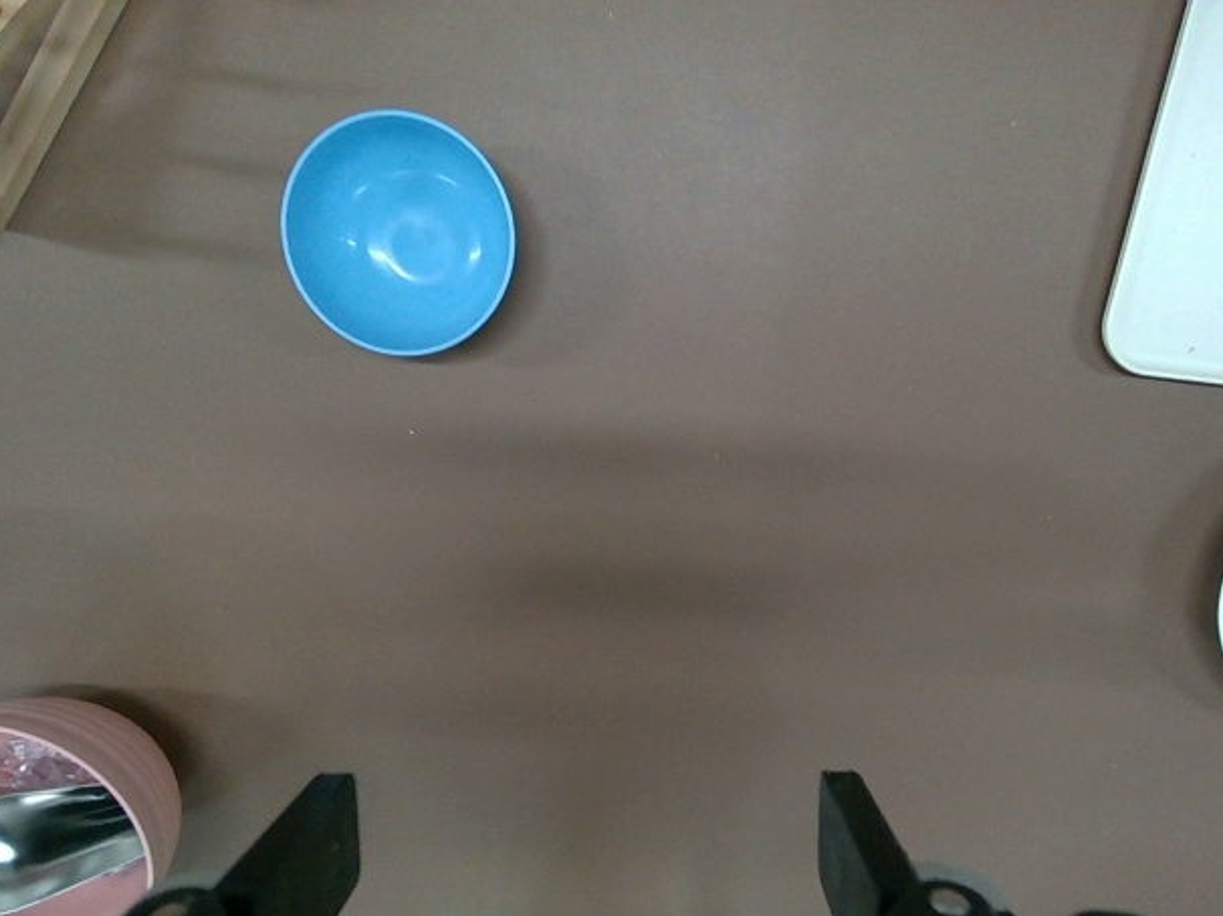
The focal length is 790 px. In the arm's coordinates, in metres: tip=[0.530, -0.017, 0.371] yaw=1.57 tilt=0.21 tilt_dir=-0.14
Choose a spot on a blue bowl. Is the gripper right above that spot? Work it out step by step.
Blue bowl: pixel (398, 231)
Spot straight below the gripper: (639, 422)
Offset right in the image: about -0.146 m
Offset up in the image: about 0.124 m
Image right, in the arm's axes = (cos(yaw), sin(yaw)) = (cos(1.57), sin(1.57)) = (0.001, 1.000)
Image up, in the arm's axes = (-sin(yaw), cos(yaw)) = (-1.000, 0.001)
Move = offset right * image right + offset up * image up = -0.146 * (0.001, 1.000) + 0.124 * (-1.000, 0.001) = (-0.124, -0.146) m
Target = tip + move = (0.530, -0.017) + (-0.124, -0.146) = (0.406, -0.163) m
Distance to move = sqrt((-0.124)^2 + (-0.146)^2) = 0.192 m
Lined up (within 0.02 m)? 0.192 >= 0.02, so no
